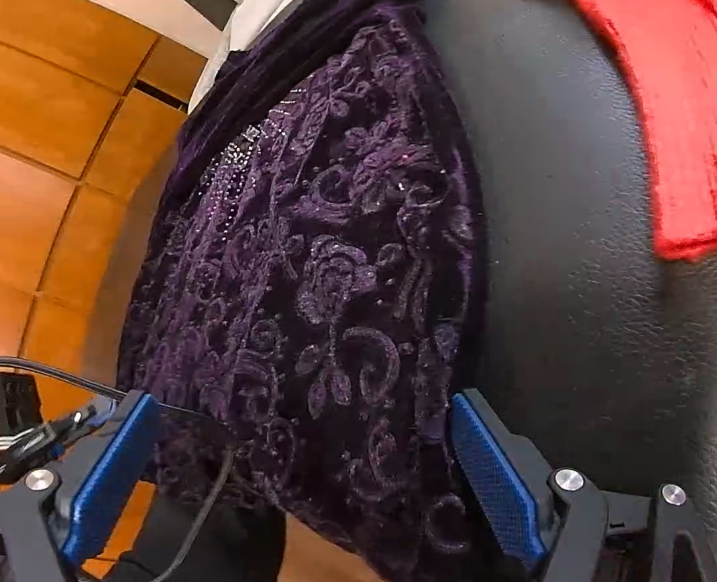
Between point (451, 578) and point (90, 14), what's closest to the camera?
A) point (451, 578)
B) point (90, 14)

A

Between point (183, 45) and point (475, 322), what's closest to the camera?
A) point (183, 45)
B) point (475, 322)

B

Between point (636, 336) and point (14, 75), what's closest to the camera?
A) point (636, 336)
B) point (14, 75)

A

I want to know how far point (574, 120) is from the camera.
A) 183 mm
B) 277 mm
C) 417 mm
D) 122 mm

D

